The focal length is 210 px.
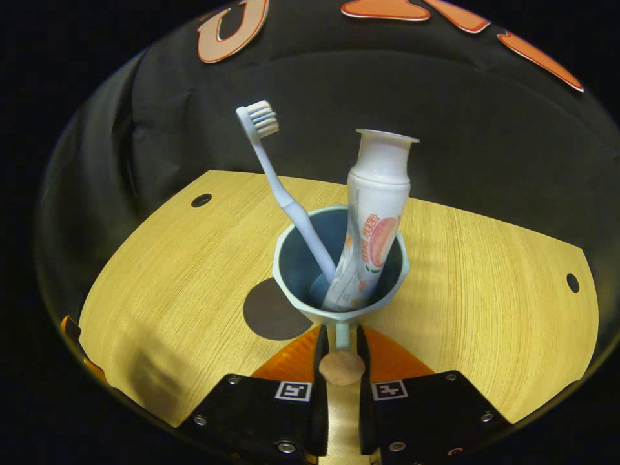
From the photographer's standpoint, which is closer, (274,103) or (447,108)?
(447,108)

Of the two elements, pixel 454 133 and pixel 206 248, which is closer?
pixel 454 133

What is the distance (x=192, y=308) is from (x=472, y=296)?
0.324 meters

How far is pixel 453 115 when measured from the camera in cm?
17.2

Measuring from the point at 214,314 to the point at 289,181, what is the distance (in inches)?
11.48

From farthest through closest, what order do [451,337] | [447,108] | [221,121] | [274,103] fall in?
[221,121] > [274,103] > [447,108] > [451,337]

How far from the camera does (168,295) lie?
0.216 meters

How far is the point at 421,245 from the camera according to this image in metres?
0.234

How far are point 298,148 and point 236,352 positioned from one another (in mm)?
350

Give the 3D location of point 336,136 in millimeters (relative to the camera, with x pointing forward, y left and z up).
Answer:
(288, -36, 170)

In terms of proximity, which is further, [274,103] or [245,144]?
[245,144]

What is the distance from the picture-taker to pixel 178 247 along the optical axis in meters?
0.282

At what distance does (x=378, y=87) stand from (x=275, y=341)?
13.72 inches

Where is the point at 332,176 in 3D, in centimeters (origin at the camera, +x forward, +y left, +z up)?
(35.8, -3.9, 11.4)

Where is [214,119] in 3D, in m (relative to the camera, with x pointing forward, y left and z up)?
(0.349, 0.218, 0.274)

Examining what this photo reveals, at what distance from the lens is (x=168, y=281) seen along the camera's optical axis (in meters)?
0.233

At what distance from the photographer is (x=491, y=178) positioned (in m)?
0.209

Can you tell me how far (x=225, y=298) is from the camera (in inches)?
8.32

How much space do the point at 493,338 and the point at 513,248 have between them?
0.174 m

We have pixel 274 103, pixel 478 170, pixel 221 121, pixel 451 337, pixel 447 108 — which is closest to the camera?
pixel 451 337

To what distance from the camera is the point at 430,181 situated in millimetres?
276

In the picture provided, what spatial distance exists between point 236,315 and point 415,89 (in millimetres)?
364

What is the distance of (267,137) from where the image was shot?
0.344 m
